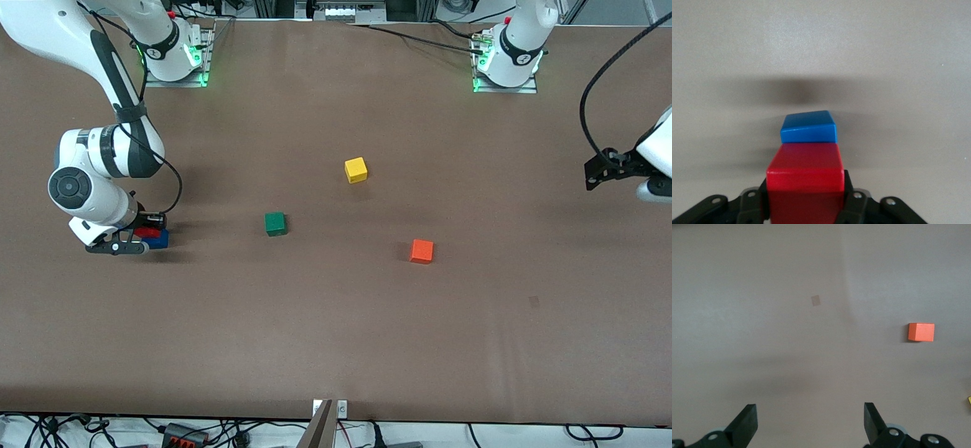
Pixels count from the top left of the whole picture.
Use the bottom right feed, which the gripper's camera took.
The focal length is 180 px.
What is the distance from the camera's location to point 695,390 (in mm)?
582

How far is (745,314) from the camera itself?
555mm

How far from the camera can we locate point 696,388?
1.908 ft

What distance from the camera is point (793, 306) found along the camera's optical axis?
54.6cm

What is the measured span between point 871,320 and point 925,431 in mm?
383

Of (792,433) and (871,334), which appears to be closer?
(871,334)

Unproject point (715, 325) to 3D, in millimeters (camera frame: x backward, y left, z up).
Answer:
(-563, 338, 39)

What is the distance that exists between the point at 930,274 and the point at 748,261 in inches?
21.26

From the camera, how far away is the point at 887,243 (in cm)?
51.8

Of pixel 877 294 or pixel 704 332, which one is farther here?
pixel 704 332

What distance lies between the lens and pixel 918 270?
0.520 m

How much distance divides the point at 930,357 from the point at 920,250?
31.6cm

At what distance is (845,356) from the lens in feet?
1.803

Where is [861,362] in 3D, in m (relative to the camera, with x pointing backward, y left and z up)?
(-0.549, -0.116, -0.075)

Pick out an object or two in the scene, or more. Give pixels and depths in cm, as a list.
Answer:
- orange cube (921, 332): 49.0 cm

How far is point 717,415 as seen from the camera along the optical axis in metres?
0.585

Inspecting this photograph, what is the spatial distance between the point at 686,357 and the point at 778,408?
13.25 inches
